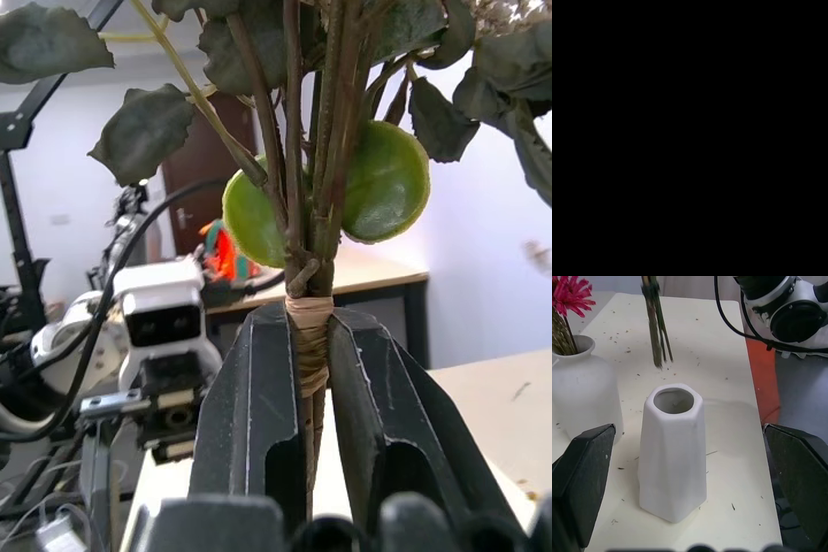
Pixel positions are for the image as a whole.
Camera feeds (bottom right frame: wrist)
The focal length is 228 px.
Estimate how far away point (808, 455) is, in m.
0.072
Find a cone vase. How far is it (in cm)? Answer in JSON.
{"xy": [673, 448], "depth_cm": 16.4}
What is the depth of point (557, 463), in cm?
6.8
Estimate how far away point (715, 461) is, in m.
0.290
